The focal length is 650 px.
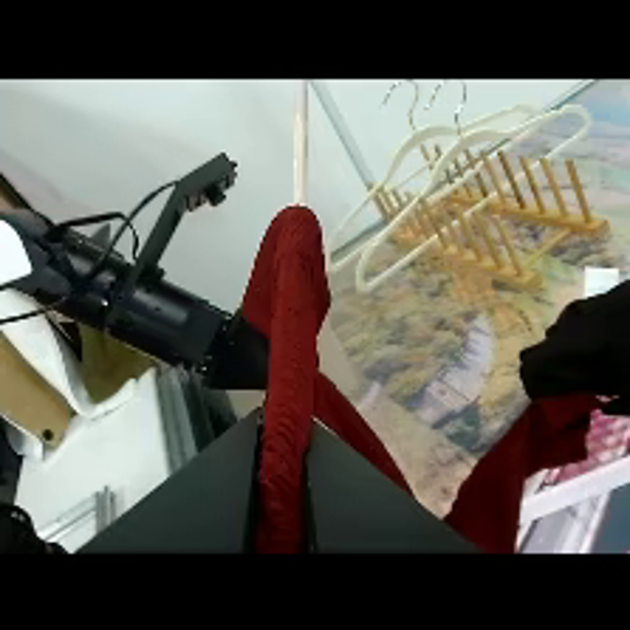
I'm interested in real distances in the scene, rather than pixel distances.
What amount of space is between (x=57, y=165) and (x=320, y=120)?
0.450 metres

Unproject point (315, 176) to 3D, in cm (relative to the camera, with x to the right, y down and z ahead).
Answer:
(-0.1, -24.7, 117.6)

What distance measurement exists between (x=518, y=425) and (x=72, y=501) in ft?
2.215

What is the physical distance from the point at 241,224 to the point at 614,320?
75.1 centimetres

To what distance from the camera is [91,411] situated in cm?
114.3

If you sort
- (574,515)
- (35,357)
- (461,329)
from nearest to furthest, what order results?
1. (574,515)
2. (461,329)
3. (35,357)

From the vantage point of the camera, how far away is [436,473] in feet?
2.040

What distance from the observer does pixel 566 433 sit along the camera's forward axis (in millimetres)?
566

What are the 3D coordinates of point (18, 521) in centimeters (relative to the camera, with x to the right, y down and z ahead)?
(-31.8, 22.1, 66.7)

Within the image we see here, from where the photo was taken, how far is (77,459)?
1.055 m

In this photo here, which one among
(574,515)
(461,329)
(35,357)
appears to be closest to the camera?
(574,515)

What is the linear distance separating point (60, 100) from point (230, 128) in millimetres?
275

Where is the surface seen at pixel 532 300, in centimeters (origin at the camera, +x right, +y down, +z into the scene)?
(25.1, -1.6, 77.1)

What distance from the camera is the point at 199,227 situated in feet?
3.803

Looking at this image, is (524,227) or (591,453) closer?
(591,453)

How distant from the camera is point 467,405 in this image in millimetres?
679

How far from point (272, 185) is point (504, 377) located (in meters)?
0.625

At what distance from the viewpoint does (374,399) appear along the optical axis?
0.770 m

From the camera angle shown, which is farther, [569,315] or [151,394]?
[151,394]

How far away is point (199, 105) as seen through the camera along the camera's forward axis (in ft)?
3.561

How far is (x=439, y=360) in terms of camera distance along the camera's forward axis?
0.769 m

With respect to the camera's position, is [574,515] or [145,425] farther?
[145,425]

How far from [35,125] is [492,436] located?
85.7 centimetres
